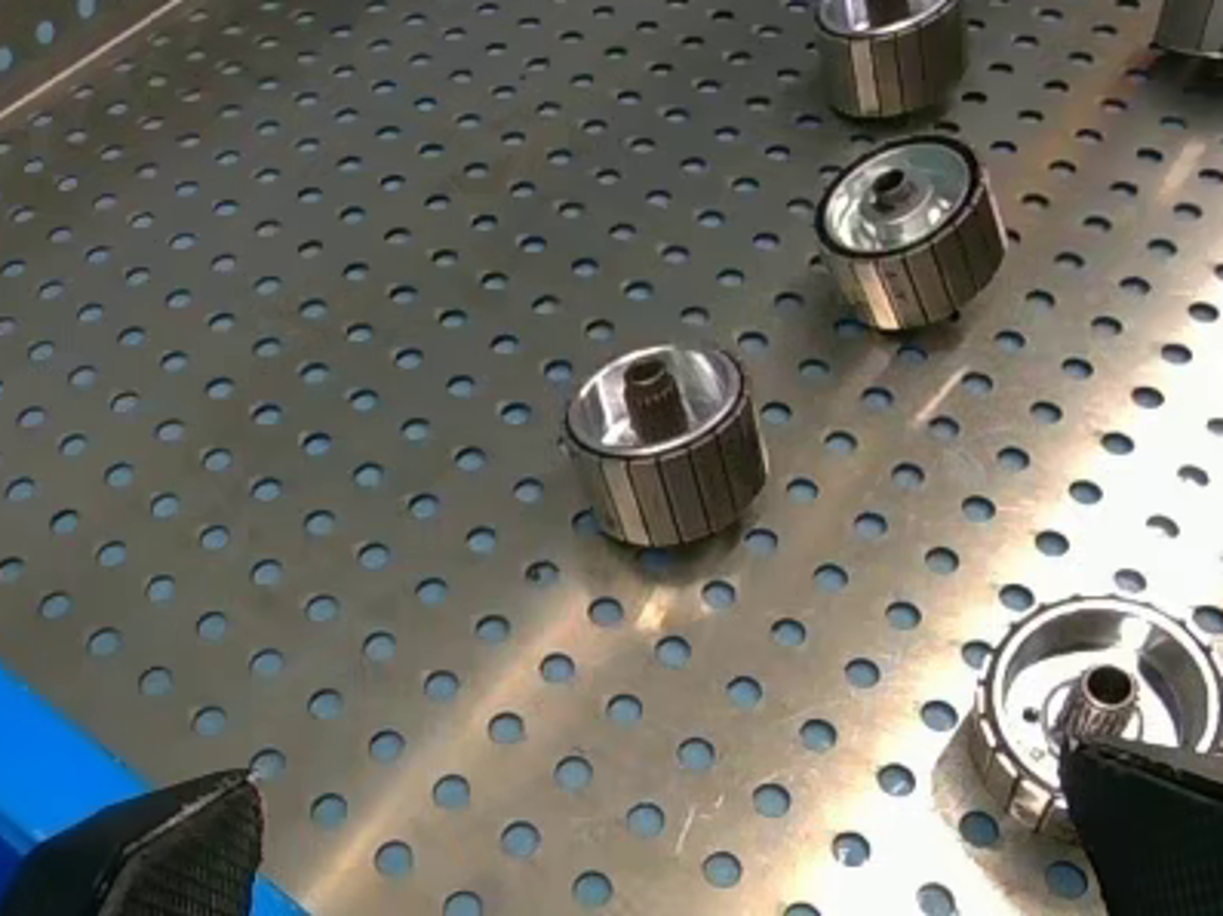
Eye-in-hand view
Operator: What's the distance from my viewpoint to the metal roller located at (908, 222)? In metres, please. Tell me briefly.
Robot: I'd estimate 0.26 m.
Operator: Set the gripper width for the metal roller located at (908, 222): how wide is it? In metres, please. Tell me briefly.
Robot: Roughly 0.03 m.
